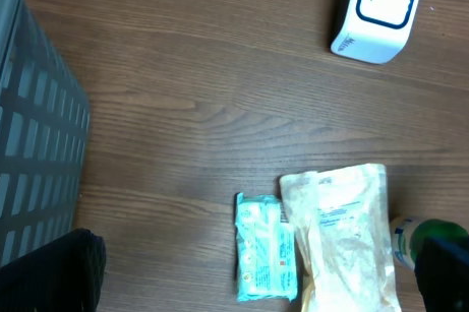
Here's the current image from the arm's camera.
Input: If the gripper were to line up with the grey basket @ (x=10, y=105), would it shift left or right?
Output: Left
Input: I need to line up with the teal packet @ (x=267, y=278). How far sideways?
Output: 0.4 inches right
Input: Test item: indicate whether the beige pouch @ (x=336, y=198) is located left or right of the gripper.
Output: Right
Input: Along the approach direction, how far must the gripper still advance to reach the beige pouch?
Output: 10.7 inches
Input: If the hand keeps moving straight where it points, how far until the fingertips are level with the grey basket?
Output: 3.9 inches
